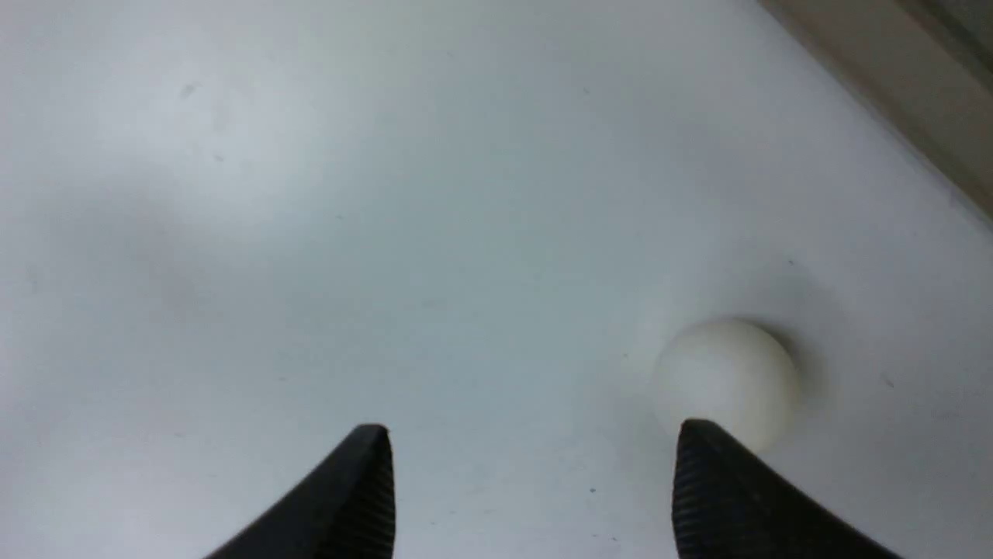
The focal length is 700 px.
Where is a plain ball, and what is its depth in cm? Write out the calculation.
Pixel: (725, 381)
Edge pixels: (655, 369), (799, 395)
Span in pixels = sqrt((799 - 655)**2 + (395 - 369)**2) = 146 px
Physical span ~ 3.9 cm
Depth = focal length * physical span / span in pixels = 700 * 3.9 / 146 = 18.7 cm
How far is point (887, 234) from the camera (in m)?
0.218
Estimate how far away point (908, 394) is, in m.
0.223
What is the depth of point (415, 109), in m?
0.216
